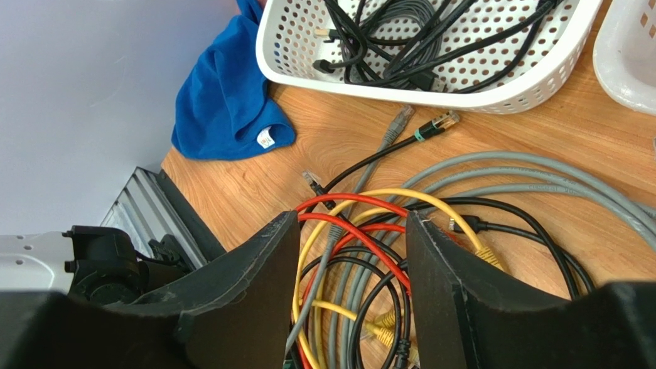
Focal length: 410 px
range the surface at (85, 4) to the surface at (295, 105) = 35.7 cm
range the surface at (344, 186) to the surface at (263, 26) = 21.0 cm
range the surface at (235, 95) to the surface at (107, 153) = 29.1 cm
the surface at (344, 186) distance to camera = 43.8 cm
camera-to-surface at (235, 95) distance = 58.9 cm
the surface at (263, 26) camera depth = 47.0 cm
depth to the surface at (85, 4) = 60.3 cm
